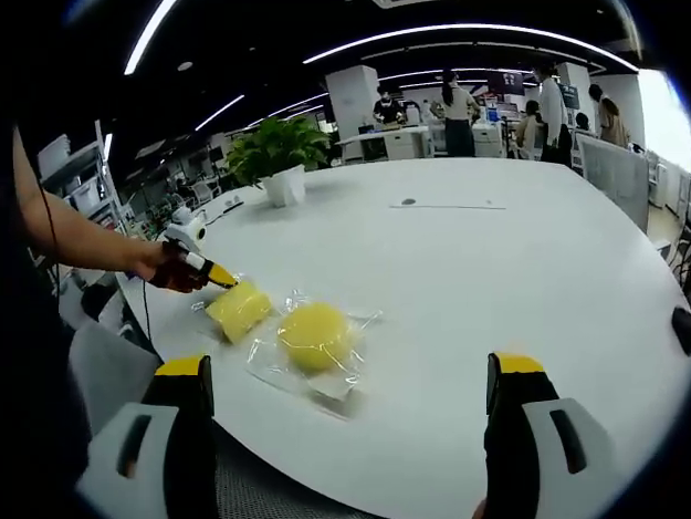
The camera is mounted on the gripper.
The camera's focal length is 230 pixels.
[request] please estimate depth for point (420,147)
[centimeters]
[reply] 295.7 cm
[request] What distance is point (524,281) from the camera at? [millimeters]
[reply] 258 mm
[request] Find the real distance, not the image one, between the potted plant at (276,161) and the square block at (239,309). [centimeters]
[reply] 56.7 cm
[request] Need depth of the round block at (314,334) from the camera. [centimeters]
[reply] 23.8 cm
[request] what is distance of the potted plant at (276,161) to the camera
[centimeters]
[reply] 70.3 cm
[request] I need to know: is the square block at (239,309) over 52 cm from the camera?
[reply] no
